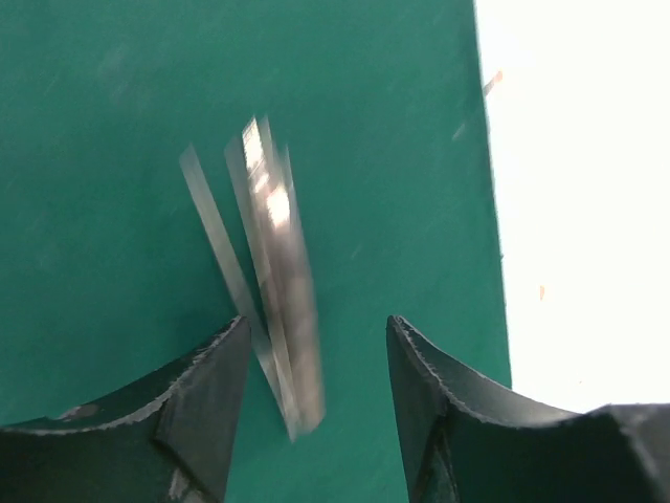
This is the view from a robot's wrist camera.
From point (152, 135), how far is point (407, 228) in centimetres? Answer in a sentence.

It's about 12.2 centimeters.

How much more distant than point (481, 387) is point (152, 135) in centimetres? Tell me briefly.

6.3 centimeters.

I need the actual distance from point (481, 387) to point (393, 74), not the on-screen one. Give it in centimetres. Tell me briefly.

15.5 centimeters or so.

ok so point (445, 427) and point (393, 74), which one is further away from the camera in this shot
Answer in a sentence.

Point (393, 74) sits farther back.

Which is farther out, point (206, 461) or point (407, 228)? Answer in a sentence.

I'd go with point (407, 228).

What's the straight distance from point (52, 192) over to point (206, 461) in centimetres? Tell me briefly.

Best guess: 10.3 centimeters.

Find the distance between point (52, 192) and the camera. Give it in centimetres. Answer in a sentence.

I'd say 13.5 centimeters.

